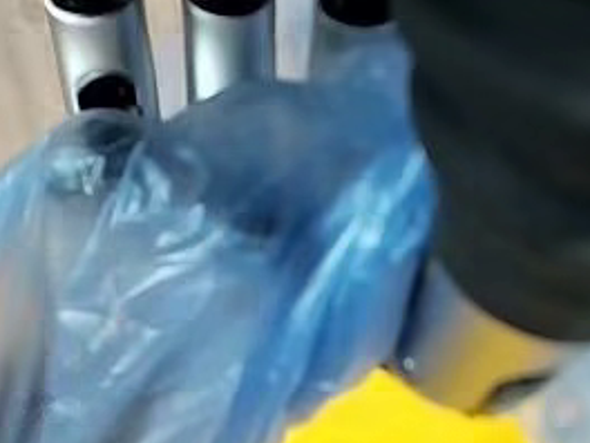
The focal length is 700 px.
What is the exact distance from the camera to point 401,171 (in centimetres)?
9.5

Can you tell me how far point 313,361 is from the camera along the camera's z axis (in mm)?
90

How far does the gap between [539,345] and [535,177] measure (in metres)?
0.033

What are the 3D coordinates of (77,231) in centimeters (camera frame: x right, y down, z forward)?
(-2.7, 0.1, 8.9)

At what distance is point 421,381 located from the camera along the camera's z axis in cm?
10.1

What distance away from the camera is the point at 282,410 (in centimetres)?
9.1

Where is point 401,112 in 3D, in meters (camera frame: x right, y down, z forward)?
(0.015, -0.015, 0.100)

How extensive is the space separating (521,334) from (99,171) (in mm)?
58

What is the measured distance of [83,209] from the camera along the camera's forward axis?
0.090 meters

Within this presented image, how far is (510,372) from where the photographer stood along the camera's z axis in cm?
9.6

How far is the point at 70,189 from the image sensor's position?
0.296 feet

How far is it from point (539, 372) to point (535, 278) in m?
0.026

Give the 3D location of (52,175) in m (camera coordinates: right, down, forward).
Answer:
(-0.030, -0.006, 0.092)

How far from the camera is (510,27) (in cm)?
5.8

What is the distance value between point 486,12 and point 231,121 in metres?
0.051

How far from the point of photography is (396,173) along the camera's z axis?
0.095m
